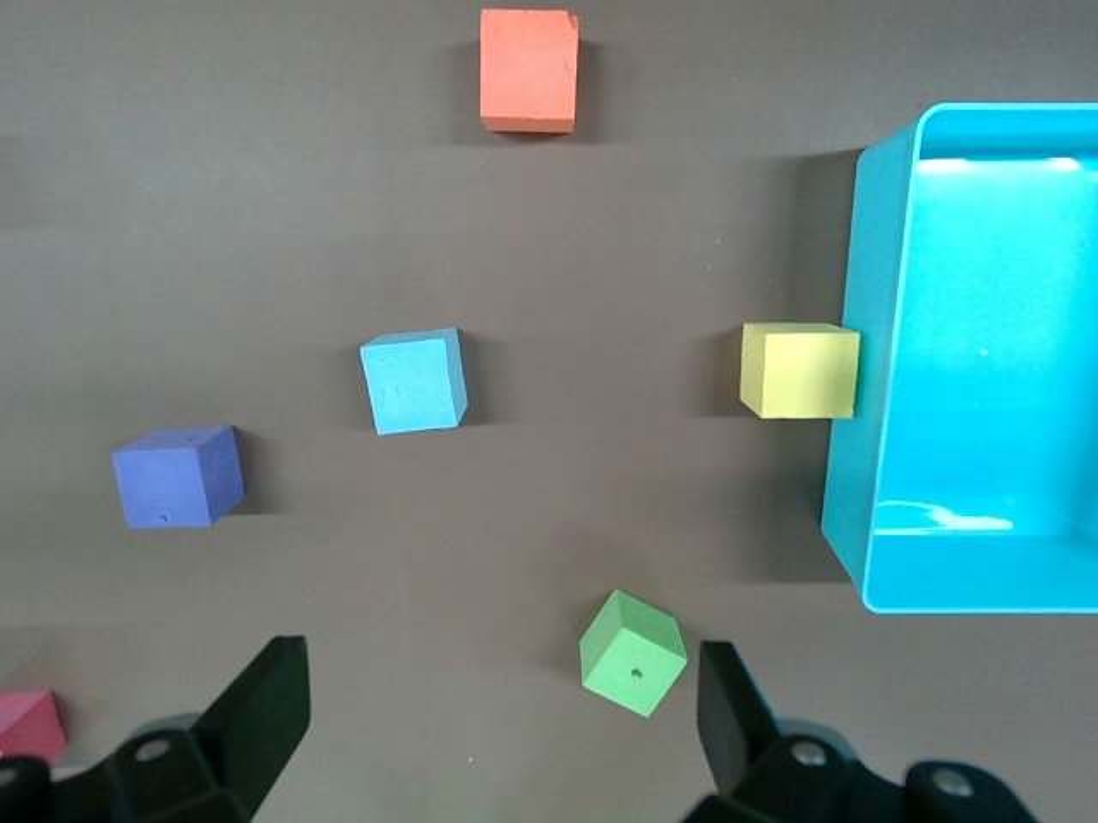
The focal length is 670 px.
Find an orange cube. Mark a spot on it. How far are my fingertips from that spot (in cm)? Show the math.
Where the fingertips would meet: at (509, 655), depth ≈ 16.4 cm
Orange cube: at (527, 47), depth ≈ 40.1 cm
Forward = object depth − fingertip depth = 40.1 − 16.4 = 23.7 cm
Right of the fingertips ≈ -0.5 cm
Down from the fingertips ≈ -28.3 cm
Total distance = √(forward² + right² + down²) = √(23.7² + (-0.5)² + (-28.3)²) = 36.9 cm
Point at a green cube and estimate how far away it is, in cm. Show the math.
Location: (630, 650)
Opposite edges: (586, 630), (676, 677)
Size in the image = √((676 − 586)² + (677 − 630)²) = 102 px
Real size ≈ 8.4 cm
Depth = focal length × real size ÷ size in the image = 670 × 8.4 ÷ 102 = 55.2 cm
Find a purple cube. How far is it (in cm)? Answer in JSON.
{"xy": [177, 475], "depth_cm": 47.4}
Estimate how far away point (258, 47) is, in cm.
45.8
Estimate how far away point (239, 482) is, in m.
0.530
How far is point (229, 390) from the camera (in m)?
0.519
